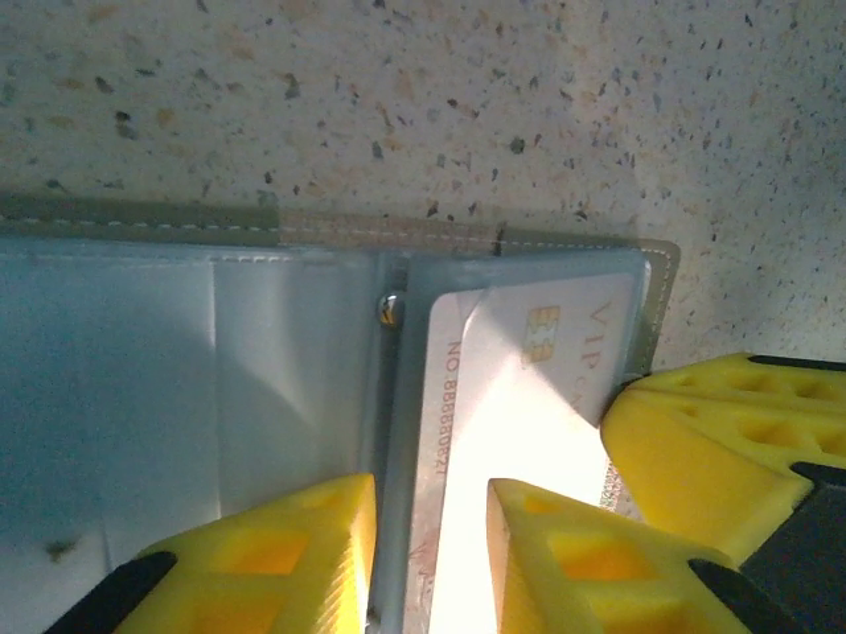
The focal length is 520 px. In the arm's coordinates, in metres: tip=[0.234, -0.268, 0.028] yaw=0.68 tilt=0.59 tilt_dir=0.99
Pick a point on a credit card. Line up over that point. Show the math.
Credit card: at (516, 410)
Where the gripper would land: (420, 495)
Offset right in the image ≈ 0.022 m
Offset up in the image ≈ 0.012 m
Image right, in the arm's axes = (cos(yaw), sin(yaw)) = (cos(0.68), sin(0.68)) = (0.778, 0.629)
Image up, in the arm's axes = (-sin(yaw), cos(yaw)) = (-0.629, 0.778)
Move = offset right · image right + offset up · image up = 0.022 · (0.778, 0.629) + 0.012 · (-0.629, 0.778) = (0.010, 0.023) m
Target = tip + move = (0.234, -0.268) + (0.010, 0.023) = (0.244, -0.245) m
Length of the move = √(0.010² + 0.023²) = 0.025 m
Already lined up (within 0.02 m)? 0.025 ≥ 0.02, so no
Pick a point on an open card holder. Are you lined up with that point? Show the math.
Open card holder: at (132, 370)
Where the gripper would land: (420, 495)
Offset right in the image ≈ -0.043 m
Offset up in the image ≈ 0.033 m
Image right, in the arm's axes = (cos(yaw), sin(yaw)) = (cos(0.68), sin(0.68)) = (0.778, 0.629)
Image up, in the arm's axes = (-sin(yaw), cos(yaw)) = (-0.629, 0.778)
Move = offset right · image right + offset up · image up = -0.043 · (0.778, 0.629) + 0.033 · (-0.629, 0.778) = (-0.054, -0.001) m
Target = tip + move = (0.234, -0.268) + (-0.054, -0.001) = (0.180, -0.269) m
Length of the move = √((-0.054)² + (-0.001)²) = 0.054 m
Lined up (within 0.02 m)? 0.054 ≥ 0.02, so no
